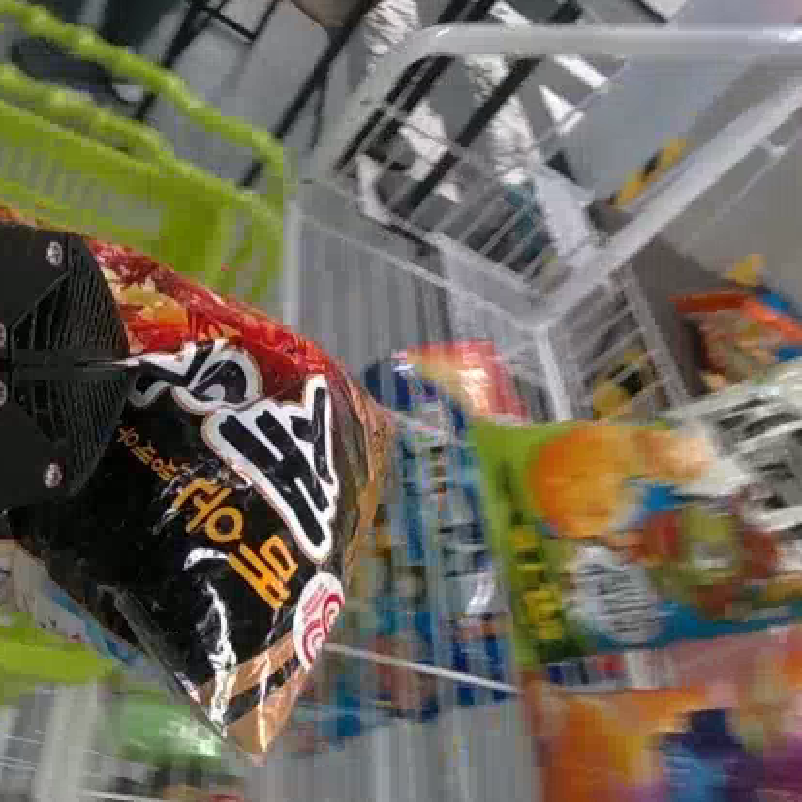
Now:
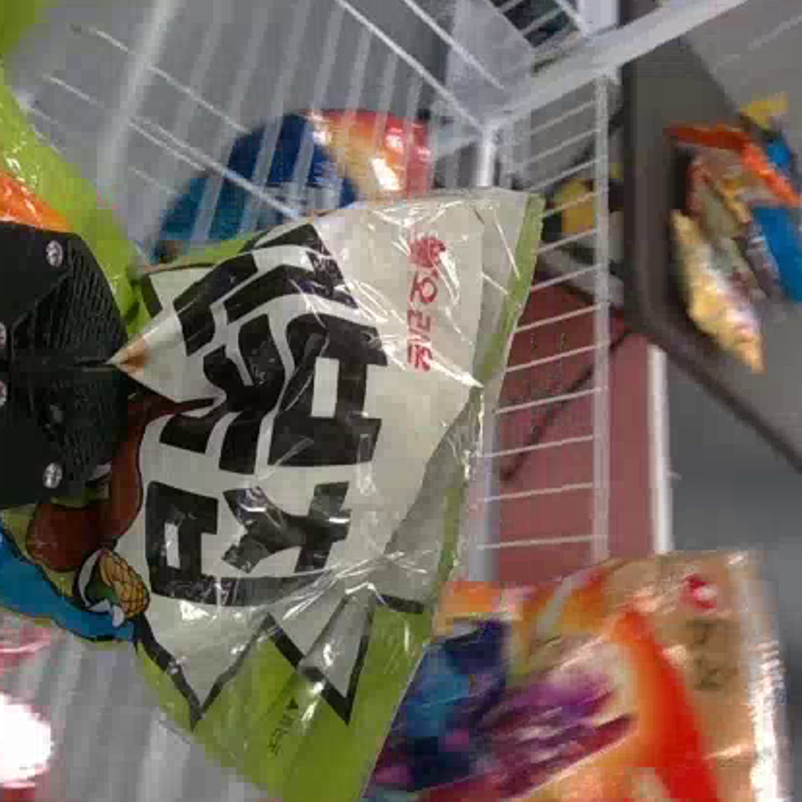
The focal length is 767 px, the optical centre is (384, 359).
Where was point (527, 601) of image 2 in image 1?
[739, 681]
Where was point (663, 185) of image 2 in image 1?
[687, 349]
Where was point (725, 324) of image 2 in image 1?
hidden
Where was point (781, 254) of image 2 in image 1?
out of view
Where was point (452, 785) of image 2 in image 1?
out of view
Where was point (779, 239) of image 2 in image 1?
out of view
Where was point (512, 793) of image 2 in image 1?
out of view
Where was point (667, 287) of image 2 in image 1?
hidden
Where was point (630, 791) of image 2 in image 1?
out of view
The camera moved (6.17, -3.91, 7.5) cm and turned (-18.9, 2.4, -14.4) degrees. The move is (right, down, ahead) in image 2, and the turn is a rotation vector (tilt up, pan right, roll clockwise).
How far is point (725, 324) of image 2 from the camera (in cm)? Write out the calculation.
Same point in image 1: hidden, so can't triangulate
Depth by eye: about 117.7 cm
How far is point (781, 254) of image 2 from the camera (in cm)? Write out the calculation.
Same point in image 1: out of view, so can't triangulate
Depth by eye: about 147.7 cm
